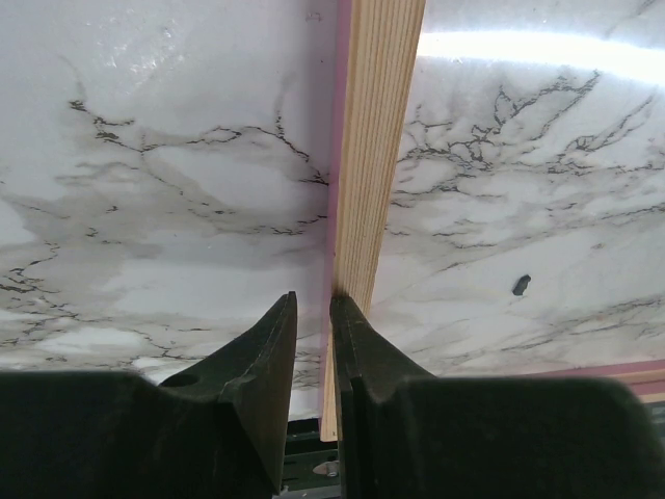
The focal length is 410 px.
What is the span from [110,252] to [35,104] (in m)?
0.055

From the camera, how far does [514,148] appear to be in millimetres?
134

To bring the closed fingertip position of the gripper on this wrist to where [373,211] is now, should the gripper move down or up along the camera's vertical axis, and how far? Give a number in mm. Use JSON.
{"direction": "up", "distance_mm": 32}

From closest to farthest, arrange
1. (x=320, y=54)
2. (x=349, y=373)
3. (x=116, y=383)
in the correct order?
(x=116, y=383) → (x=349, y=373) → (x=320, y=54)

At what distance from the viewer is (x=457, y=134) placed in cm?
12.8

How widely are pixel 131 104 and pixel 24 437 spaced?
0.327 feet

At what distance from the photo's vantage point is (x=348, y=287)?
5.73 inches

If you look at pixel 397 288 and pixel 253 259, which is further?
pixel 397 288

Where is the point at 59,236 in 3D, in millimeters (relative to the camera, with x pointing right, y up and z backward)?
(-93, 6, -136)

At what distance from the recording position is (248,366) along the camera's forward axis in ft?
0.269

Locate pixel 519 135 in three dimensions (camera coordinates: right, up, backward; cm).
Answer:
(6.0, 3.9, -13.1)

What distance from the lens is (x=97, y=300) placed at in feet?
0.530

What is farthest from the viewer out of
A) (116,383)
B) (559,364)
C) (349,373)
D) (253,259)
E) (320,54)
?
(559,364)

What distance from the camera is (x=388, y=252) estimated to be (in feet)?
0.535

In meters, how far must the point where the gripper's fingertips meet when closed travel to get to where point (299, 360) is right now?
0.076

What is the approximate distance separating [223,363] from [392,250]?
0.094 meters

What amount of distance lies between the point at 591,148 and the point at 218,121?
12.4cm

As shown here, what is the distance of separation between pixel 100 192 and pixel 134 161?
0.057 ft

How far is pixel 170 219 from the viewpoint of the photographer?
0.451 ft

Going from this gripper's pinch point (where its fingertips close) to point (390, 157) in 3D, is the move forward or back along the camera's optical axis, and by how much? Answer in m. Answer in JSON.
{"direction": "back", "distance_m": 0.031}

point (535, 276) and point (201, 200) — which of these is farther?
point (535, 276)

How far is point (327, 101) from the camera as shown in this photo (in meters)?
0.115

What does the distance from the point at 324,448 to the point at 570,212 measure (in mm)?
240

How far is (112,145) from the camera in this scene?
11.6 centimetres

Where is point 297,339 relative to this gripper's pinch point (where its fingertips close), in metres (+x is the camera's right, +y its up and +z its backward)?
(-0.012, -0.023, -0.051)

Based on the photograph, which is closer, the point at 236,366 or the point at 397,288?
the point at 236,366

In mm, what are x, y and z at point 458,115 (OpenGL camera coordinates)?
(38, 42, -123)
